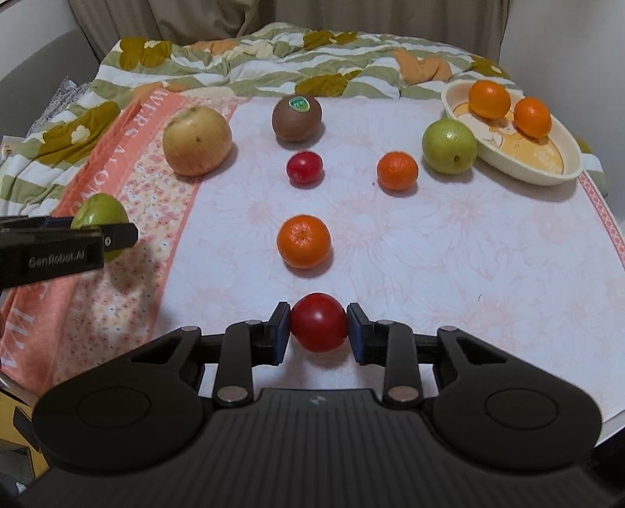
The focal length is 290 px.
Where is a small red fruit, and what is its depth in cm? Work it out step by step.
Pixel: (318, 322)
Opposite edges: (301, 299), (338, 347)
Apparent size = √((338 - 301)² + (347 - 299)²) = 61 px
Actual size ≈ 2.9 cm
Depth = focal length · actual size / apparent size = 290 · 2.9 / 61 = 13.8 cm
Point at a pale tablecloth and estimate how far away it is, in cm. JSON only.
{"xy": [449, 254], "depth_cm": 21.0}
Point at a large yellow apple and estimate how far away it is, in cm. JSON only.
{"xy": [197, 141], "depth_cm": 24.1}
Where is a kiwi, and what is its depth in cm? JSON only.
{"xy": [297, 116], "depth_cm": 26.9}
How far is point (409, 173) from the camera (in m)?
0.231
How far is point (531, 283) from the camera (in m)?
0.189
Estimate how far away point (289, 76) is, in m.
0.748
